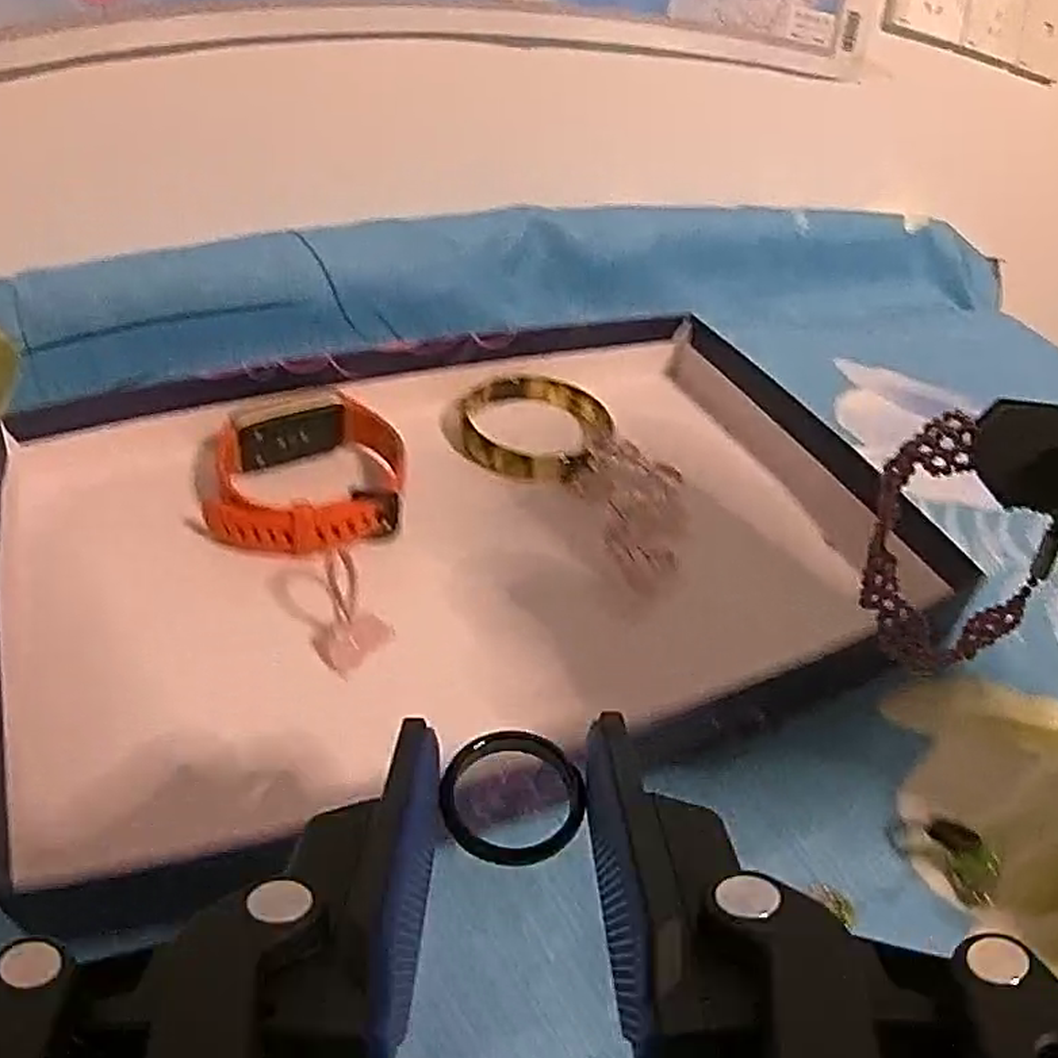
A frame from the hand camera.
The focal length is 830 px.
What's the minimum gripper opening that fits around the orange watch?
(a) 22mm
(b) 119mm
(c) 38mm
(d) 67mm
(d) 67mm
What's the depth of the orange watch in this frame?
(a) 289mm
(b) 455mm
(a) 289mm
